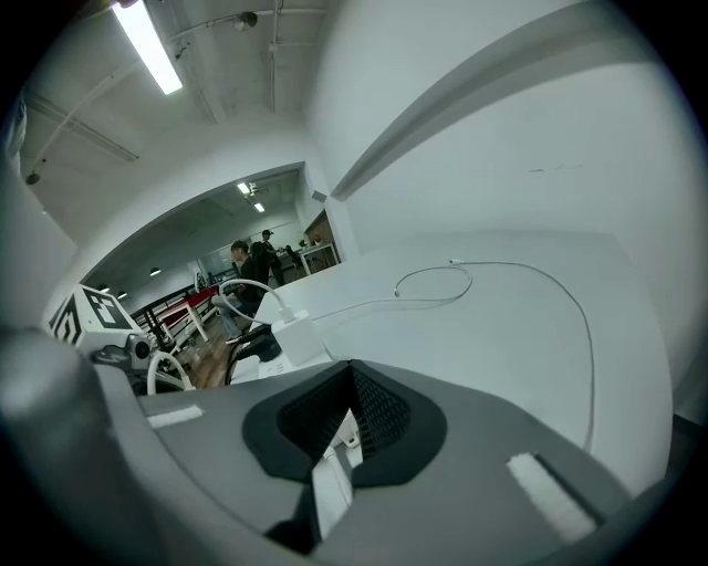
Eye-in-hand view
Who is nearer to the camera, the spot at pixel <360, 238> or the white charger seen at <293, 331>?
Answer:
white charger seen at <293, 331>
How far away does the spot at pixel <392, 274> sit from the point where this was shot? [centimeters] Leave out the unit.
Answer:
48.2
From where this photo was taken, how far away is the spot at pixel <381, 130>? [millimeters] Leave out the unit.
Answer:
904
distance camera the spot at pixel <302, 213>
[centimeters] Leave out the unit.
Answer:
478.5
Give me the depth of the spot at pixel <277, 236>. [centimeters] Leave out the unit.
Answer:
486.7
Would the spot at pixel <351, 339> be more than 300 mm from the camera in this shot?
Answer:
No
